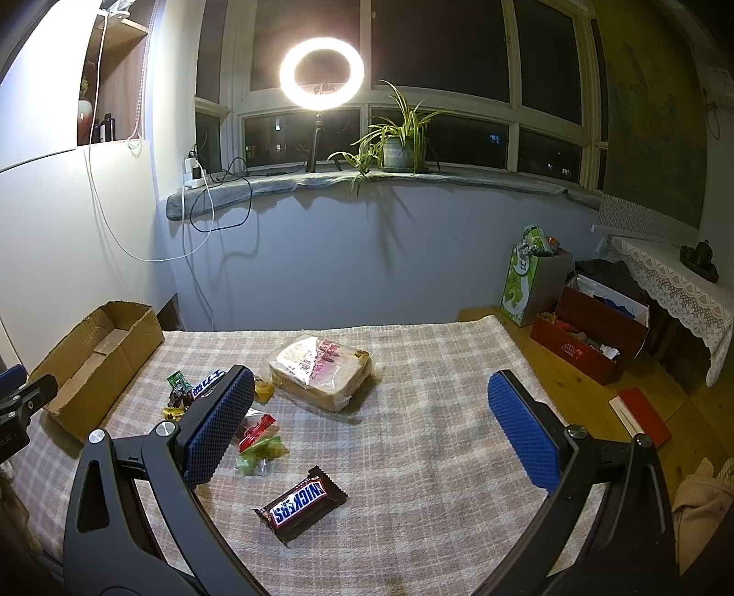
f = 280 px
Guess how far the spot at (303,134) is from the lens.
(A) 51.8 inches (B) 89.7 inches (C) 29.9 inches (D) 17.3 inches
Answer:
A
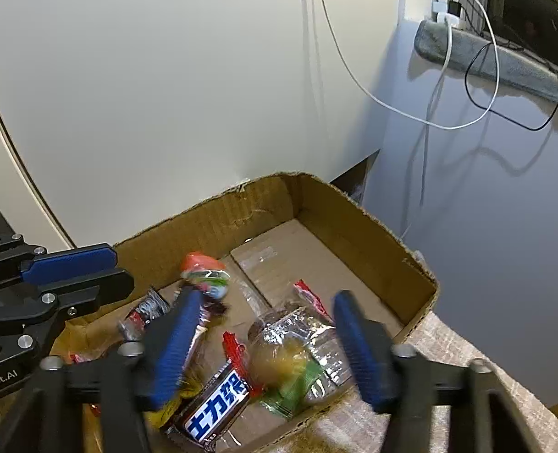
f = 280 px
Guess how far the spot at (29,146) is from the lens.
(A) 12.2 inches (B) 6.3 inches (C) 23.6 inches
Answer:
B
